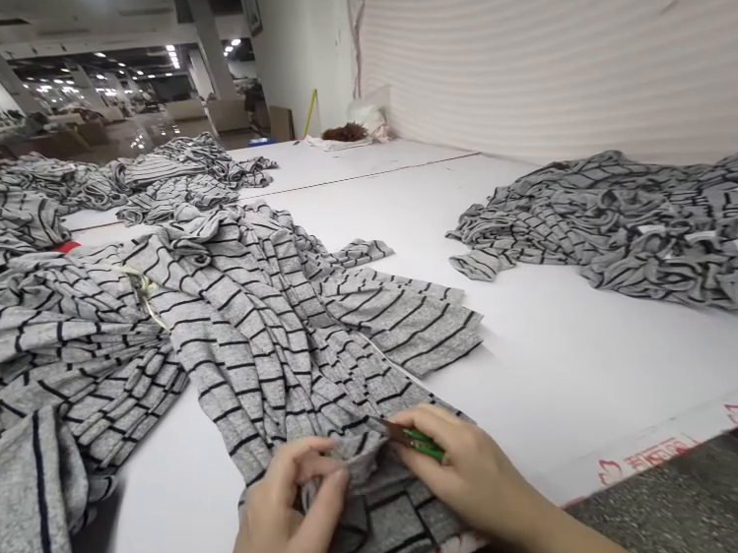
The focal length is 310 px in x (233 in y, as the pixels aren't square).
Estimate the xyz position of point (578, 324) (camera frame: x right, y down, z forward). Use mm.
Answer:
(326, 100, 562)

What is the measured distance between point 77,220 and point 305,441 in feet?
4.66

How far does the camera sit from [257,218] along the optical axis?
0.52 m

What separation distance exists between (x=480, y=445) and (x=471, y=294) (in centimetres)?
39.3

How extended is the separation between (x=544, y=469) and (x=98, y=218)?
1.50 metres

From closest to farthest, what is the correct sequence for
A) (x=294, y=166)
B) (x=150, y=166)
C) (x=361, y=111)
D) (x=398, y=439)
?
(x=398, y=439) < (x=150, y=166) < (x=294, y=166) < (x=361, y=111)

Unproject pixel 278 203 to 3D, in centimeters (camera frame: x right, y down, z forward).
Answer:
(-32.9, -34.9, 104.5)

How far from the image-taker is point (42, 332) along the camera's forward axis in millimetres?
311

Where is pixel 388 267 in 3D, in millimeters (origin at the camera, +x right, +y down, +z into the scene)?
(35, -28, 684)

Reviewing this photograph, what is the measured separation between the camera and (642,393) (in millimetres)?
464

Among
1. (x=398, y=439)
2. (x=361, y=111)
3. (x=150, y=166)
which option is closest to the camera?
(x=398, y=439)

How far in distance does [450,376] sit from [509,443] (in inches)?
4.25

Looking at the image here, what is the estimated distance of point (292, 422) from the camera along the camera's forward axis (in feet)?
1.07

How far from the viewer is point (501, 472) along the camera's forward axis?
0.825 feet

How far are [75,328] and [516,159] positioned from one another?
5.136 feet

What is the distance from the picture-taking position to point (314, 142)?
179.3cm

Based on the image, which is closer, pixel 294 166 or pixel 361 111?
pixel 294 166

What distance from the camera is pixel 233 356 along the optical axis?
14.12 inches

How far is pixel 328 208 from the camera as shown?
100.4 cm

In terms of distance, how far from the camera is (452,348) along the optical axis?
0.48 m

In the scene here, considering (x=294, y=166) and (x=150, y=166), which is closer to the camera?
(x=150, y=166)

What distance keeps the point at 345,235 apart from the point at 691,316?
2.172 feet
